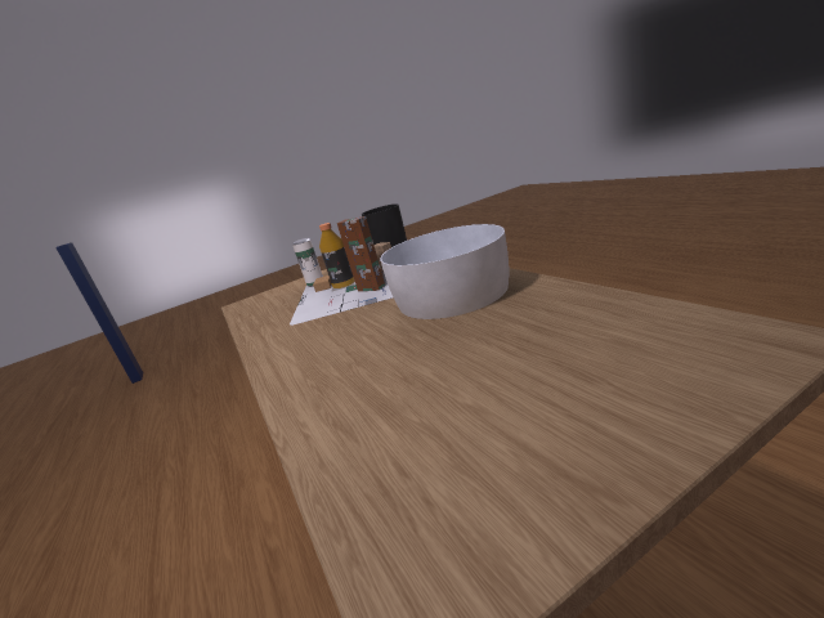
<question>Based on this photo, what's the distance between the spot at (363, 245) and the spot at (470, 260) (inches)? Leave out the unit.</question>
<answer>14</answer>
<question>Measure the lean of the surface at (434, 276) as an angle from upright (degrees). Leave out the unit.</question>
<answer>1</answer>
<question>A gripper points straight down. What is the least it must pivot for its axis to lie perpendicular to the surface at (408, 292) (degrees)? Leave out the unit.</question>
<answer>85</answer>
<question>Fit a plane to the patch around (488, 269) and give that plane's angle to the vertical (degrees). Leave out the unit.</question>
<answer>3</answer>
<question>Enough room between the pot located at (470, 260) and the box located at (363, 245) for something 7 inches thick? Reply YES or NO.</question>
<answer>NO.</answer>
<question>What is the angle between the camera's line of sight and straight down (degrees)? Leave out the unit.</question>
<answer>69</answer>
